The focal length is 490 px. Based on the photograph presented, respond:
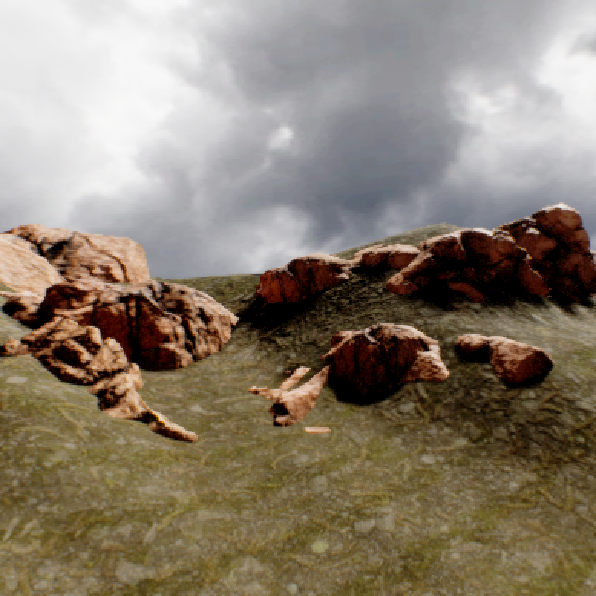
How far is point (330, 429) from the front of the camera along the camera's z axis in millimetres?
24225

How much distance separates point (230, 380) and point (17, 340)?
11.3 meters

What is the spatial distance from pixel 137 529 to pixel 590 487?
16.4 metres

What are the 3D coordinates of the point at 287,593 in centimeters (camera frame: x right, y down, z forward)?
(-22, 881, 1498)

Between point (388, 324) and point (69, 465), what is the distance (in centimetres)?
1731

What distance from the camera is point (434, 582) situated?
14597 mm

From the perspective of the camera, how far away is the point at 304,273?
3986 cm

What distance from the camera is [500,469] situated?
19577 mm

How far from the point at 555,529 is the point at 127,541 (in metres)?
14.3

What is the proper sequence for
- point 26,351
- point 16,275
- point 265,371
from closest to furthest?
point 26,351 < point 265,371 < point 16,275

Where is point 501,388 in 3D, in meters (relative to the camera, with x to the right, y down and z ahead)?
(10.21, 4.53, 23.51)

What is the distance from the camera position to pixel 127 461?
20.7m

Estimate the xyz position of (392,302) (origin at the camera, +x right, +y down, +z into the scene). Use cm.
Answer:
(670, 35, 3332)

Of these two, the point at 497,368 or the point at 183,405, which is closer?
the point at 497,368

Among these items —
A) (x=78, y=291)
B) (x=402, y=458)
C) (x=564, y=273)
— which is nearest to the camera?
(x=402, y=458)

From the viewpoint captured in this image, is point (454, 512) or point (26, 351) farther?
point (26, 351)

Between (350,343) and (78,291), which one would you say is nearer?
(350,343)

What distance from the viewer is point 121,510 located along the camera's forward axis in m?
18.0

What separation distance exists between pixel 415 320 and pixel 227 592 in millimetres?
19567

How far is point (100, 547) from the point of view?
16.4 m

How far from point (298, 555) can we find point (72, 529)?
729 cm

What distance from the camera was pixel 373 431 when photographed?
23407 mm

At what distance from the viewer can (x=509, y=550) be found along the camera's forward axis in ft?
51.2
